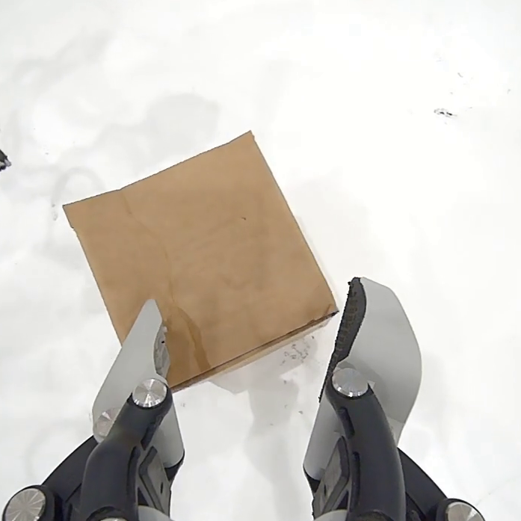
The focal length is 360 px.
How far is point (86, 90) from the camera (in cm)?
26.2
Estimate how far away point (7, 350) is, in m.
0.249
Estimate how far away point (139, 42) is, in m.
0.257
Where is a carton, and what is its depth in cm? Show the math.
Position in the image: (204, 260)
Edges: (105, 304), (297, 223)
Size in the image = sqrt((297 - 105)^2 + (304 - 223)^2) = 208 px
True size ≈ 7.4 cm
Depth = focal length * true size / size in the image = 360 * 7.4 / 208 = 12.8 cm
